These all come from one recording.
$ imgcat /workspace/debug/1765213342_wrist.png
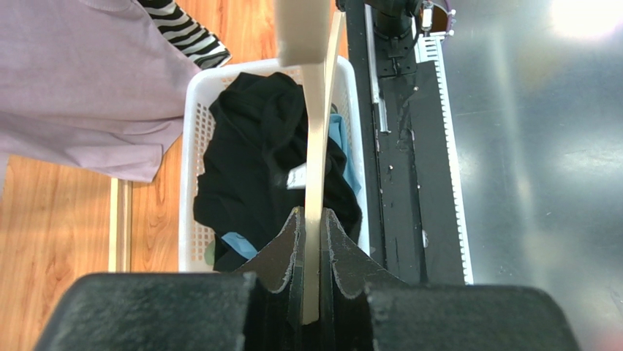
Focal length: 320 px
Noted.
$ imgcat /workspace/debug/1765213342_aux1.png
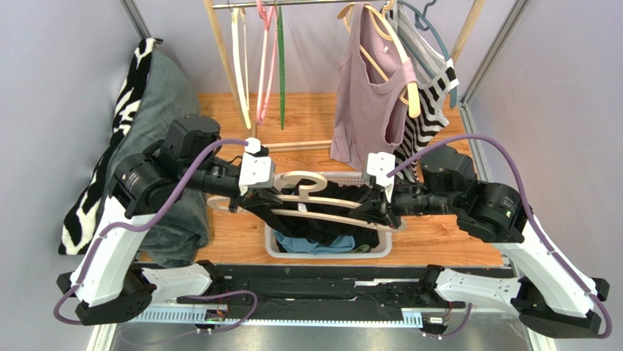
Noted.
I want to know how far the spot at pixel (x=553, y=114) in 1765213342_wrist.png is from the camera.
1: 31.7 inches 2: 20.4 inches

2

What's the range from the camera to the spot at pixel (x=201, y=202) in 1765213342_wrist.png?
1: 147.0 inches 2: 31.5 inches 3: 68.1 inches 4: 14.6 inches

4

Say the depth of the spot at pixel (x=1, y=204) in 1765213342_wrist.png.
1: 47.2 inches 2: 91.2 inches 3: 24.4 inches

3

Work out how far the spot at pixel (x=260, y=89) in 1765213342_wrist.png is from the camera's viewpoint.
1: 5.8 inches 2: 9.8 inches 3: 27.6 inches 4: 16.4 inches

4

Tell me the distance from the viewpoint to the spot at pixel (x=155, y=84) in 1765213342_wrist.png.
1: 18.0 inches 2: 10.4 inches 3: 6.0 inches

1

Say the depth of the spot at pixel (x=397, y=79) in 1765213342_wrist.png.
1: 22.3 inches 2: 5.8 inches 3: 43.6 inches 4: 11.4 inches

1

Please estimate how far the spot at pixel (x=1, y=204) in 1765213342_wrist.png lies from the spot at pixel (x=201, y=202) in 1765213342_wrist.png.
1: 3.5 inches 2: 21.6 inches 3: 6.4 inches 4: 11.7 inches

2

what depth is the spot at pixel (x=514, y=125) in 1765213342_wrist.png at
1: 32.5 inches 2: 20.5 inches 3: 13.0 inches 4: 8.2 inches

2

